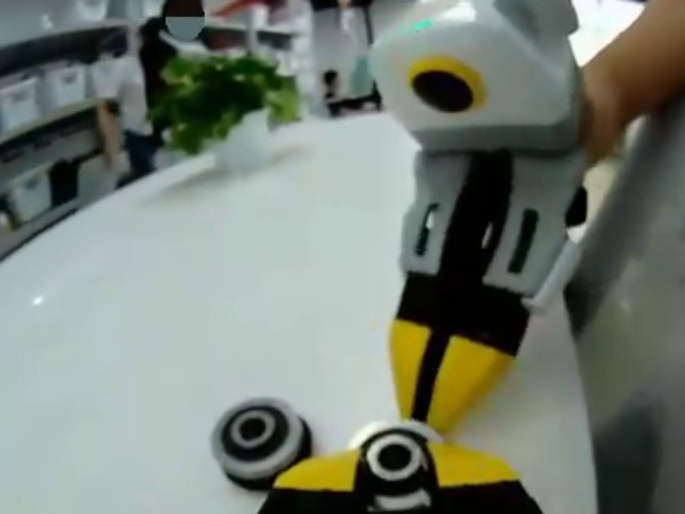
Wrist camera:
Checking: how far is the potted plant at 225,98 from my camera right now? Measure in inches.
approximately 27.1 in
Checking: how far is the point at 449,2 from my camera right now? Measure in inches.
approximately 4.0 in
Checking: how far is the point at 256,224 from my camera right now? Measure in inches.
approximately 17.1 in
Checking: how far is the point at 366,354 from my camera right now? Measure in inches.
approximately 7.8 in
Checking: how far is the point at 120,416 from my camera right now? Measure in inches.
approximately 6.8 in
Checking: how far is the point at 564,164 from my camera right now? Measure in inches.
approximately 4.6 in
